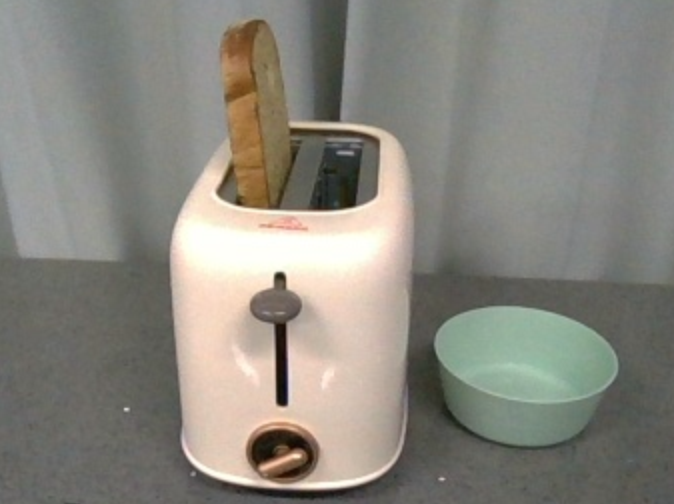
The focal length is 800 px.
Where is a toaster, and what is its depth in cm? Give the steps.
Location: (289, 291)
Edges: (175, 307), (409, 307)
Span in pixels = 409 − 175 = 234 px
Actual span ≈ 12.2 cm
Depth = focal length × actual span / span in pixels = 800 × 12.2 / 234 = 41.7 cm
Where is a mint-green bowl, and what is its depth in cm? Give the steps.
Location: (525, 375)
Edges: (441, 376), (615, 376)
Span in pixels = 615 − 441 = 174 px
Actual span ≈ 11.4 cm
Depth = focal length × actual span / span in pixels = 800 × 11.4 / 174 = 52.4 cm
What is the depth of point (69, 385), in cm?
57.2
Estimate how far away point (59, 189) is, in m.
0.71
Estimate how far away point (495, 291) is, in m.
0.72
